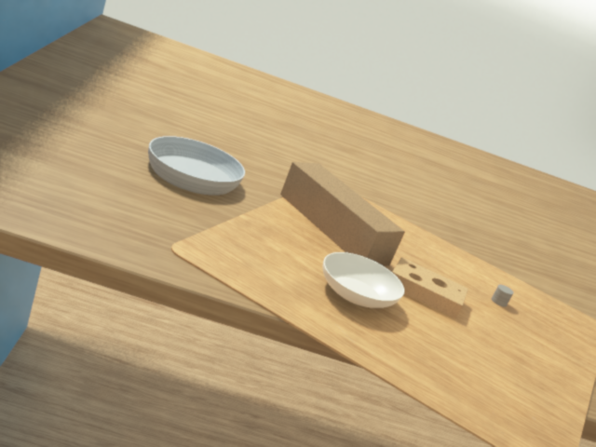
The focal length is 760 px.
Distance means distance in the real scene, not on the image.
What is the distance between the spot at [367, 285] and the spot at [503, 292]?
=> approx. 20.6 cm
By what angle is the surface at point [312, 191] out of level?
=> approx. 90°
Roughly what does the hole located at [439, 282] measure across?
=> approx. 2.1 cm
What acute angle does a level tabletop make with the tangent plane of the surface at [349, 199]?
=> approx. 0°
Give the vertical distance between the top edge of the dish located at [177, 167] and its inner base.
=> approx. 2.3 cm
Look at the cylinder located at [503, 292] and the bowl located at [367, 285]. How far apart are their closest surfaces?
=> approx. 17.7 cm
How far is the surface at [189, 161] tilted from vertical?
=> approx. 89°
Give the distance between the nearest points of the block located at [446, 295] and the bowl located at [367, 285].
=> approx. 1.8 cm
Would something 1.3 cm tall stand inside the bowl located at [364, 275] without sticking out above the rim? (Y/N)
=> Y
